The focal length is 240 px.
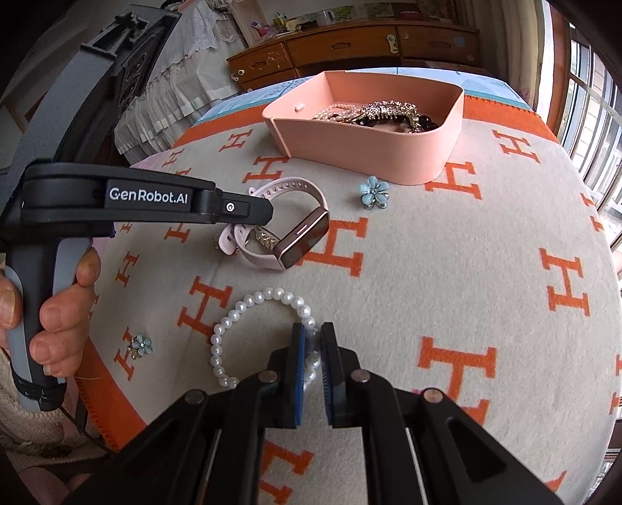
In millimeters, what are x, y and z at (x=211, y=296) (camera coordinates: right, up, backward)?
(-76, -22, -168)

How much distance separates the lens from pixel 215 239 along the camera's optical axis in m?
0.19

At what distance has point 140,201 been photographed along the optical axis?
64 millimetres

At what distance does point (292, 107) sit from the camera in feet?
0.73

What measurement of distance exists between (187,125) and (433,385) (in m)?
1.69

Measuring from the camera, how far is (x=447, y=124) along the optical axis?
0.12 meters

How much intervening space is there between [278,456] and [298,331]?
7.7 centimetres

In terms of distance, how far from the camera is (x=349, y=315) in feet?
0.43

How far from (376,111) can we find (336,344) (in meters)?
0.21

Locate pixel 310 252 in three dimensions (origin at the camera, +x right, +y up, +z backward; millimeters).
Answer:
(-1, 10, -159)

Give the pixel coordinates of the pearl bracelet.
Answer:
[247, 303]

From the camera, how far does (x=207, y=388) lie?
13.4cm

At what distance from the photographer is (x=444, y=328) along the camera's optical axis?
0.11m

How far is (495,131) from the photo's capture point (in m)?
0.16

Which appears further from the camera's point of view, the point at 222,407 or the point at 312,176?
the point at 312,176

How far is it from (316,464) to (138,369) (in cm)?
17.3

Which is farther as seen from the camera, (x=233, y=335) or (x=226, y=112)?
(x=226, y=112)

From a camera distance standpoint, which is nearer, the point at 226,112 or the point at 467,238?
the point at 467,238
